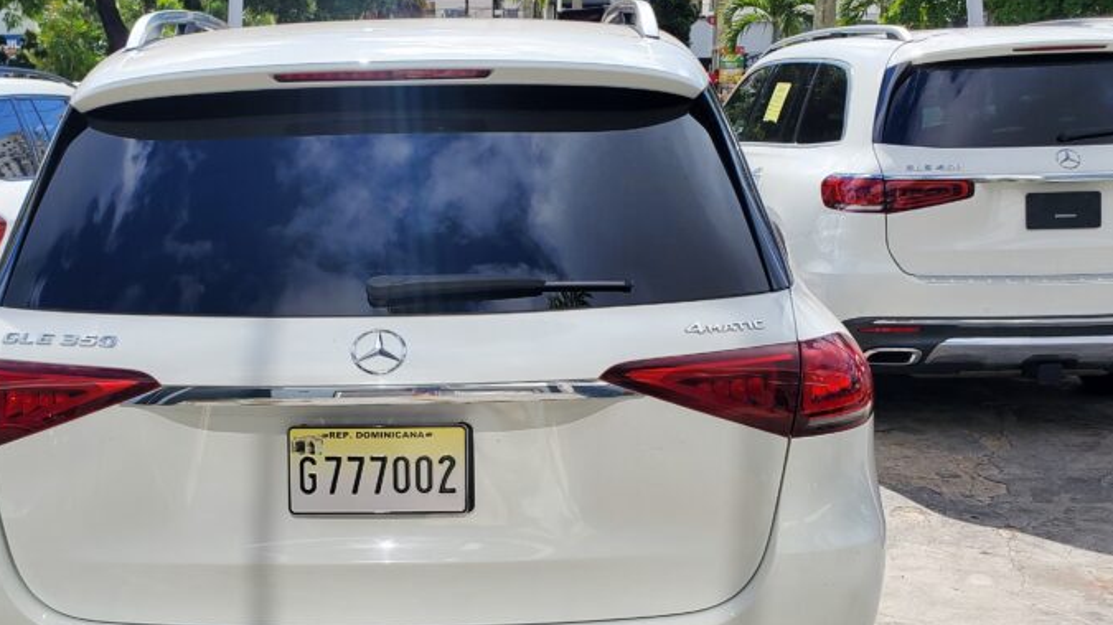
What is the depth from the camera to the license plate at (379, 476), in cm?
217.0
